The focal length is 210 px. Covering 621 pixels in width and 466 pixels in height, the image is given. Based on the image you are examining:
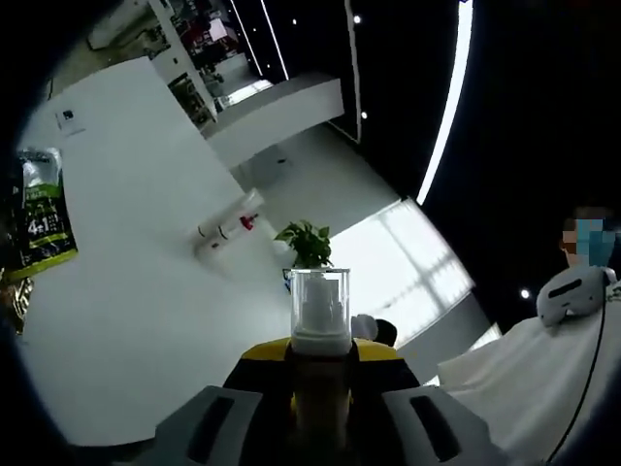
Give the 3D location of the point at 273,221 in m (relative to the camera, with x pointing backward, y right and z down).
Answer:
(-3.086, -0.720, -0.370)

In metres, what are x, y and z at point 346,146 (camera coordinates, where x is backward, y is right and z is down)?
(-3.443, 0.496, -1.838)

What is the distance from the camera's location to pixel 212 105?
6.356 ft

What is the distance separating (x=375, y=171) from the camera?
3195 mm

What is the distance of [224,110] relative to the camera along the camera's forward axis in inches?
92.29

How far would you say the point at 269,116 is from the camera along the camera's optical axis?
235.5 cm

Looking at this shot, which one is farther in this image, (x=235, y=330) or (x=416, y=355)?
(x=416, y=355)

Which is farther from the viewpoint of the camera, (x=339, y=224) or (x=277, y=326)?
(x=339, y=224)

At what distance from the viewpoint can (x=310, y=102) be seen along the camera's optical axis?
2431 mm

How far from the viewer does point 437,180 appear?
2.49m

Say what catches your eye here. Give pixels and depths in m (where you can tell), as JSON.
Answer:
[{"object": "green sachet", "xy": [44, 218]}, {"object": "bottle", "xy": [226, 225], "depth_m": 0.386}, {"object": "white table", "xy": [126, 291]}, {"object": "small green plant", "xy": [309, 243], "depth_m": 1.262}]

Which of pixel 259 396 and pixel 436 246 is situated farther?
pixel 436 246

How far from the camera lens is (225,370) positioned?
26.2cm

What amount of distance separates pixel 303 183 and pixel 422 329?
2.83 m

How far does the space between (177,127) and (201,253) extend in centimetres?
56.2

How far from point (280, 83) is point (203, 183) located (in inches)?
114.03

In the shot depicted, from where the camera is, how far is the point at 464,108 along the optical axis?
1.36 meters

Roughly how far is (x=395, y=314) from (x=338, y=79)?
3.39 metres
